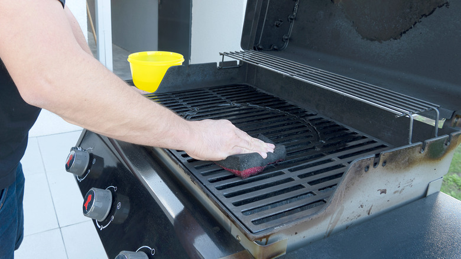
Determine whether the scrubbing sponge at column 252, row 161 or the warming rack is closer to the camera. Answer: the scrubbing sponge
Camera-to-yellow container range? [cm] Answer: 163.8 cm
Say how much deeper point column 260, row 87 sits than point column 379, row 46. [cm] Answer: 25.5 cm
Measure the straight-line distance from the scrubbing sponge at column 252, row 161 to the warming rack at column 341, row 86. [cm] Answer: 31.6 cm
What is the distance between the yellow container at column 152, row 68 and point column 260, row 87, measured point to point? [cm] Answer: 44.5 cm
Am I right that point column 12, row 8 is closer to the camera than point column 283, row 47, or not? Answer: yes
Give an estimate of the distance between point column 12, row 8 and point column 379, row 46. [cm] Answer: 82.8 cm
